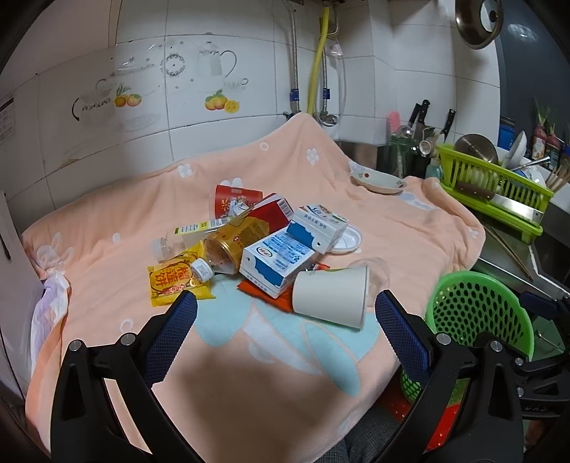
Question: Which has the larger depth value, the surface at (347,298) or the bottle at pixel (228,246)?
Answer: bottle at pixel (228,246)

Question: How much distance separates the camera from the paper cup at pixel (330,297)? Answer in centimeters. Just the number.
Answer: 22.4

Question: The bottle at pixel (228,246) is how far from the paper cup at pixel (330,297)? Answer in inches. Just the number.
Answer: 5.5

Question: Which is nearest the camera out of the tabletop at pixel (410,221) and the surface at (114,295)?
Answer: surface at (114,295)

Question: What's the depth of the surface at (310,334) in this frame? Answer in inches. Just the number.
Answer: 9.3

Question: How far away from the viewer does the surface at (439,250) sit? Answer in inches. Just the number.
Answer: 13.9

